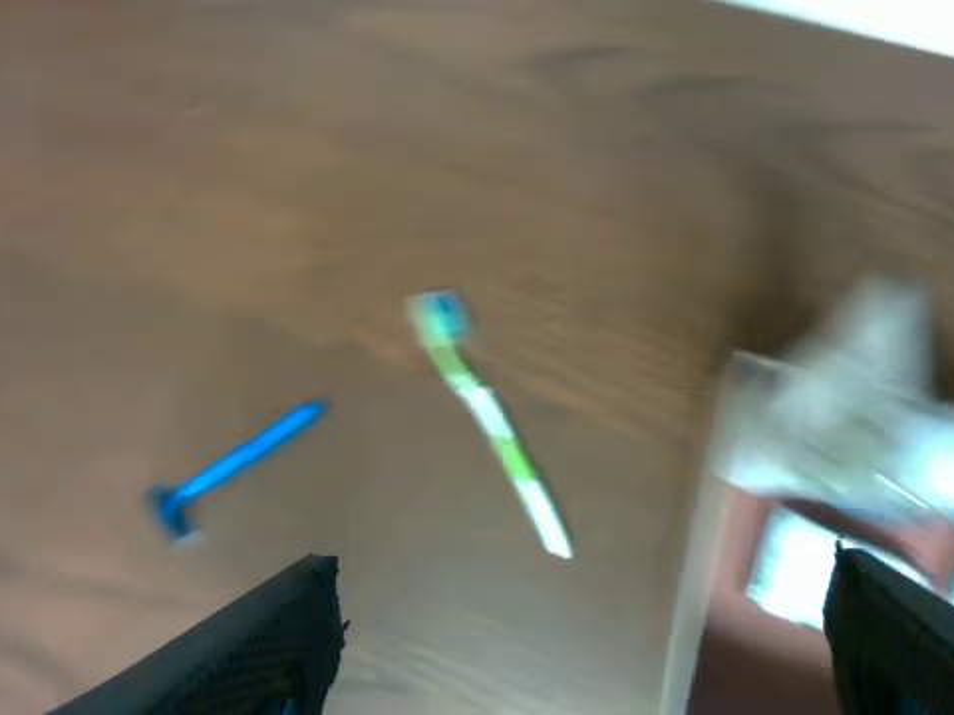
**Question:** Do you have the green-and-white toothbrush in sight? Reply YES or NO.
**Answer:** YES

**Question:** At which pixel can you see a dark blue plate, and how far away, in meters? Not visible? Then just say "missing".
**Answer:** missing

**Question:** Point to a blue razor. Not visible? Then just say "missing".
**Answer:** <235, 467>

